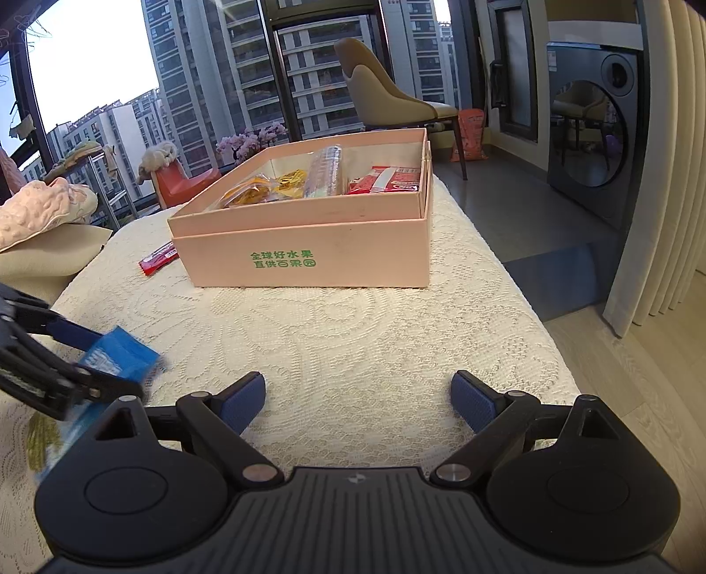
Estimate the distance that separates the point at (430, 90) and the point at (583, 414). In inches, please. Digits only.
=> 102.8
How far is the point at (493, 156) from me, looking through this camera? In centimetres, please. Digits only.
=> 194.2
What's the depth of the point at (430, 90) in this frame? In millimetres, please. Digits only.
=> 2071
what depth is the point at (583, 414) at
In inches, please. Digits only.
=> 2.7
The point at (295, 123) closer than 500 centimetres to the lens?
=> Yes.
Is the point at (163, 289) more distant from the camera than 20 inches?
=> No.
